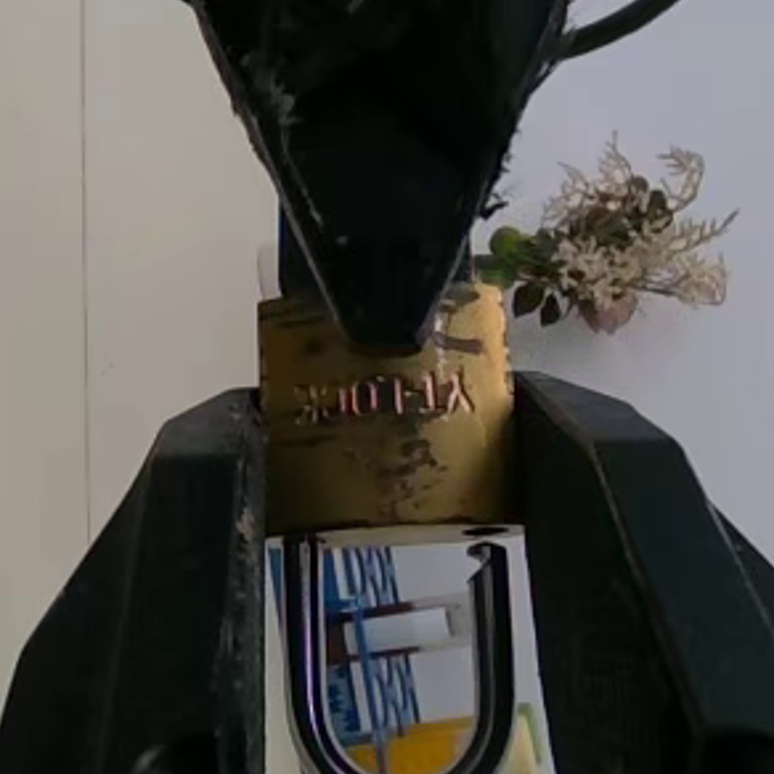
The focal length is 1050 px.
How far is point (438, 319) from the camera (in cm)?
9.5
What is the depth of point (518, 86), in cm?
8.4
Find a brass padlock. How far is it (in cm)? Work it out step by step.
Location: (388, 446)
Edge pixels: (267, 422), (513, 409)
Size in pixels = √((513 - 267)² + (422 - 409)²) = 246 px
Actual size ≈ 2.2 cm
Depth = focal length × actual size / size in pixels = 1050 × 2.2 / 246 = 9.4 cm
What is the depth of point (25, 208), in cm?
34.9
